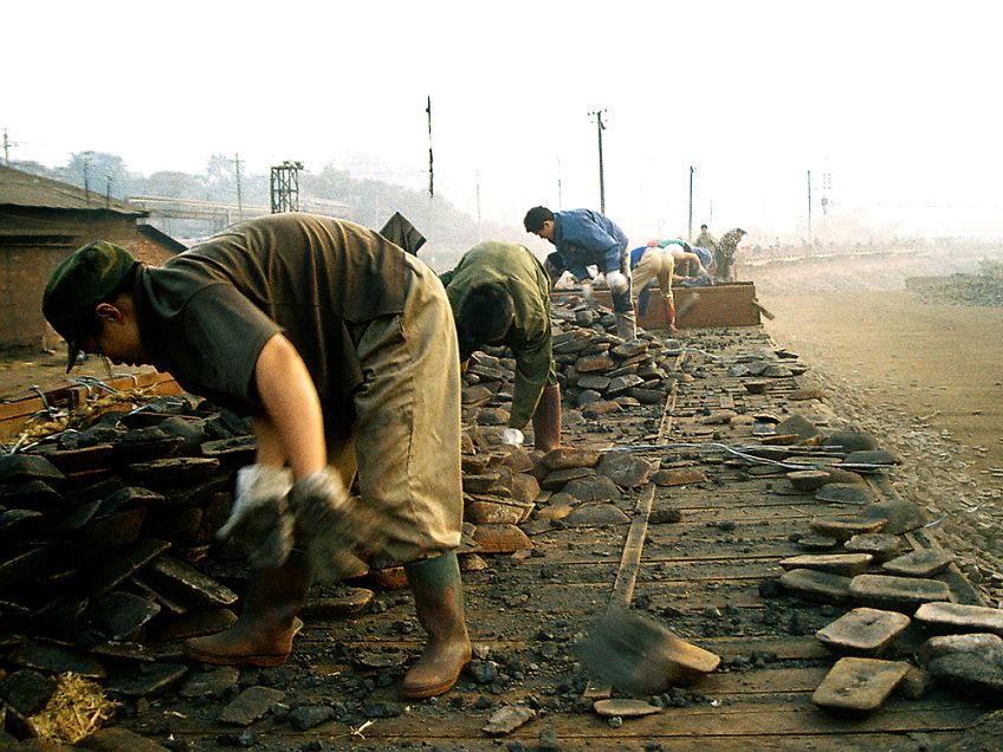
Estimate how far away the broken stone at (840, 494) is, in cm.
422.7
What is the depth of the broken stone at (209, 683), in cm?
252.9
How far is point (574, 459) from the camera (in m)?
4.891
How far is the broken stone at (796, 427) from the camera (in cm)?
563.3
